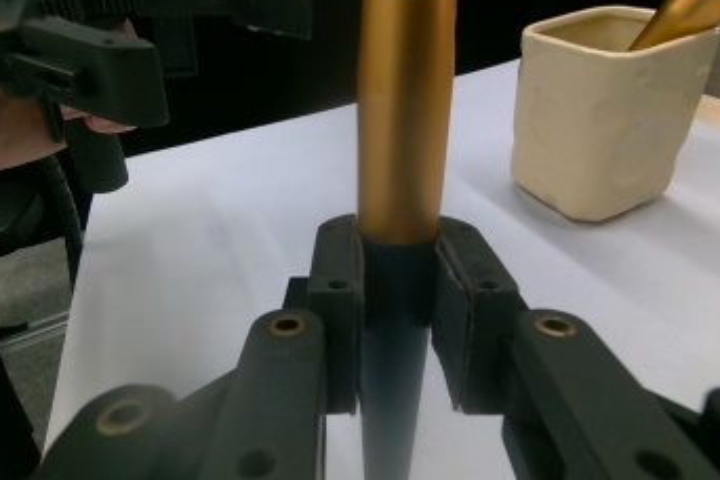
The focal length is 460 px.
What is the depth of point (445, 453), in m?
0.18
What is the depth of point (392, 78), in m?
0.07
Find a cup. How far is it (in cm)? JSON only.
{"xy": [605, 102], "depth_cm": 23.7}
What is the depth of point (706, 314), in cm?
22.3
